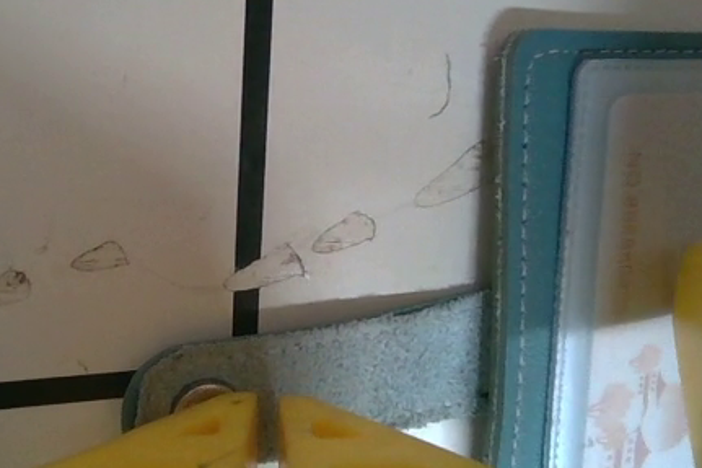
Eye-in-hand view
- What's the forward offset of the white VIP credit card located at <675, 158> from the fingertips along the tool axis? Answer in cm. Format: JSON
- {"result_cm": 3}
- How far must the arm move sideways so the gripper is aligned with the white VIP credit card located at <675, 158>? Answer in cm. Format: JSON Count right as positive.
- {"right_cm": 7}
